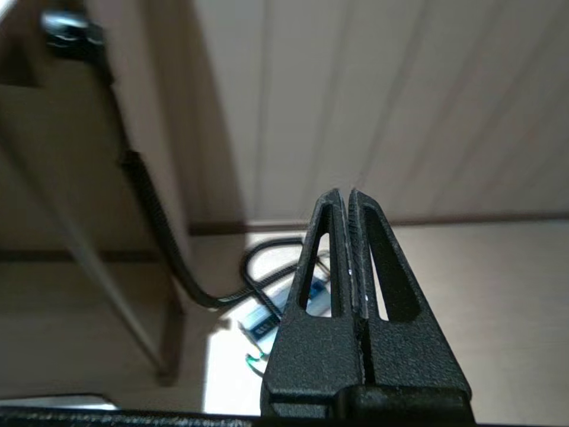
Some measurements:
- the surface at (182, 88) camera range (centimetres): 63
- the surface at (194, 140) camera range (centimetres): 74
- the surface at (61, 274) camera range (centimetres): 96
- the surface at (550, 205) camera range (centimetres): 105
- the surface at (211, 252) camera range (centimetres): 100
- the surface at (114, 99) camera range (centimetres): 36
